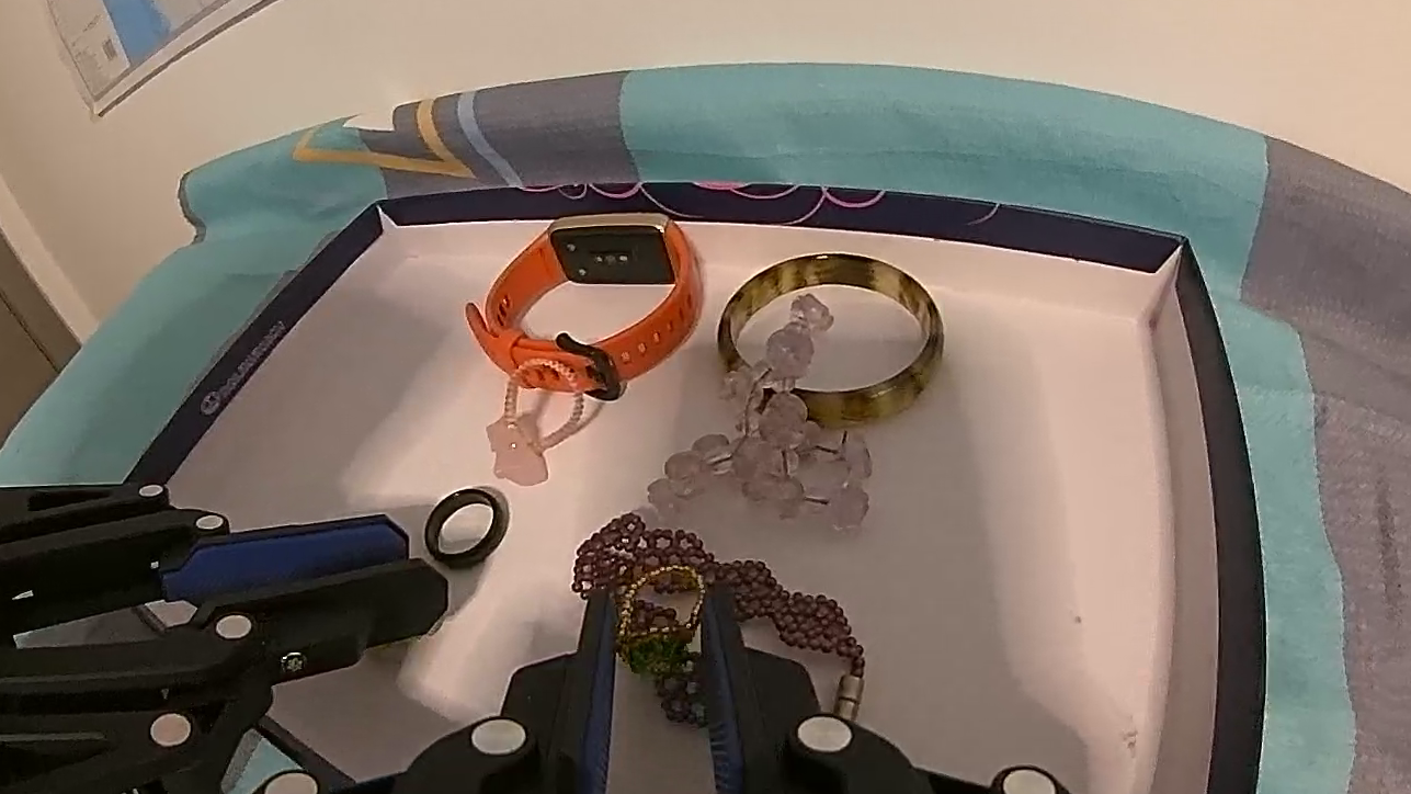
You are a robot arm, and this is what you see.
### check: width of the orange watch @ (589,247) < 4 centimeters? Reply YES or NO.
NO

